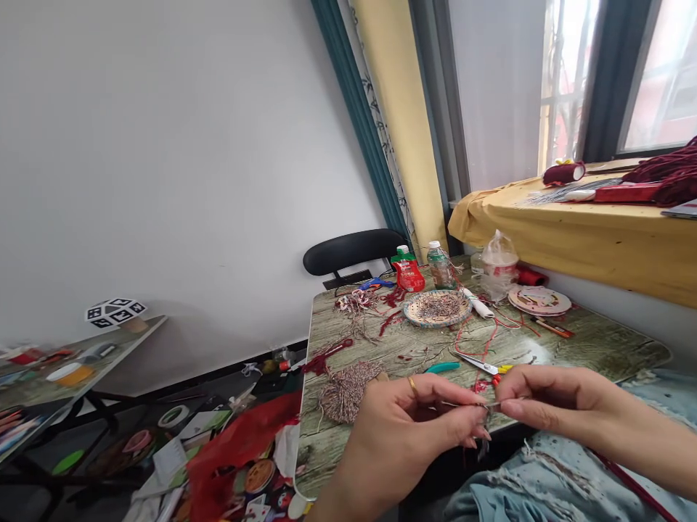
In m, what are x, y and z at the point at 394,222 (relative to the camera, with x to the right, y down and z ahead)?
(0.211, -0.236, 1.025)

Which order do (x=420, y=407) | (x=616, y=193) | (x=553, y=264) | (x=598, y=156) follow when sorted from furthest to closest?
(x=598, y=156)
(x=553, y=264)
(x=616, y=193)
(x=420, y=407)

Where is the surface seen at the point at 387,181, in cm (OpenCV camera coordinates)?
(15.7, -42.4, 90.1)

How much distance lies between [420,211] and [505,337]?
23.34 inches

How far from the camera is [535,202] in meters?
0.50

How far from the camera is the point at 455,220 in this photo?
0.76m

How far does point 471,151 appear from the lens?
2.136ft

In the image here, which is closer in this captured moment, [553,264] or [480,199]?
[553,264]

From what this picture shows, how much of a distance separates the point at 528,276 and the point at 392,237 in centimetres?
59.0

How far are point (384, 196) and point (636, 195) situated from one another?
774 millimetres

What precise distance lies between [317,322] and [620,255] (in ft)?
2.54

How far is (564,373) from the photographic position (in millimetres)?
134

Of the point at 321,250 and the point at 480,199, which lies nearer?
the point at 480,199

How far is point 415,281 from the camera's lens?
2.424 feet

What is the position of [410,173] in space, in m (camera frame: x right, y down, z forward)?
(0.208, -0.392, 0.743)

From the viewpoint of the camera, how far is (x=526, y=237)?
0.53 metres

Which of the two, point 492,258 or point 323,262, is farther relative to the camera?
point 323,262

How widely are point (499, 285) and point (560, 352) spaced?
0.23 m

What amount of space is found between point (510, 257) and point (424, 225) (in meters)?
0.36

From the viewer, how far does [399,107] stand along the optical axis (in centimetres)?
63.2

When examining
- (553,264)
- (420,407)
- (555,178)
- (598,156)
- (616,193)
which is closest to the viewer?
(420,407)

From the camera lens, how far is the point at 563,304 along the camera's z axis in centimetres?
48.3

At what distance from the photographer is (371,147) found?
0.86 metres
